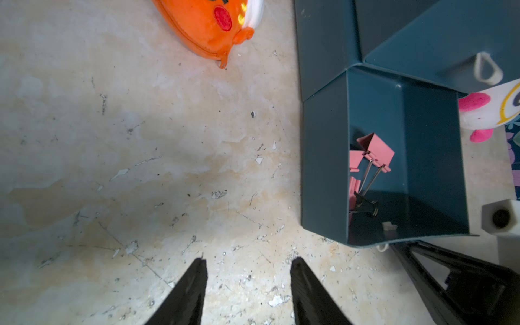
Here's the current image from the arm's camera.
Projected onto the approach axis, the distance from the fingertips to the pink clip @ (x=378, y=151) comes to 13.7 cm.
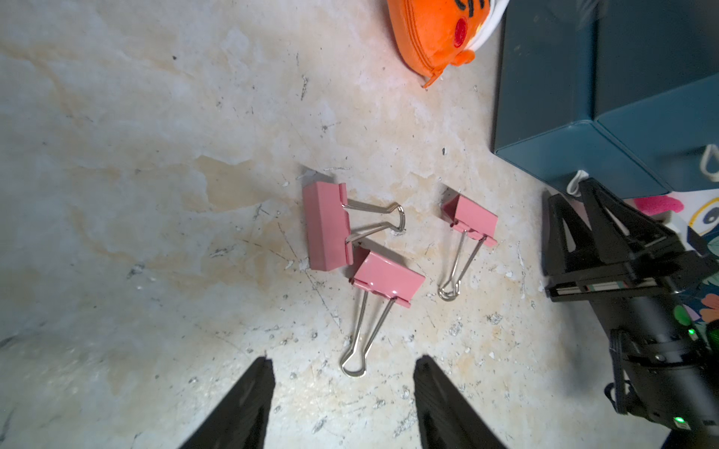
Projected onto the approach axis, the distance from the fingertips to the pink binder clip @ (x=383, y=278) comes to 7.6 cm.
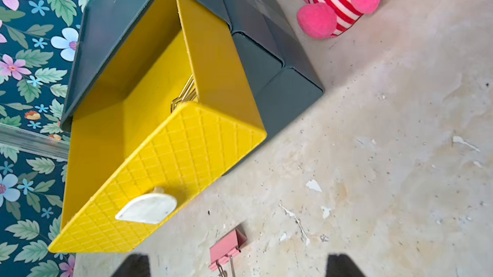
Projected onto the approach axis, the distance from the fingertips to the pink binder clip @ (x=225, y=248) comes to 19.2 cm.
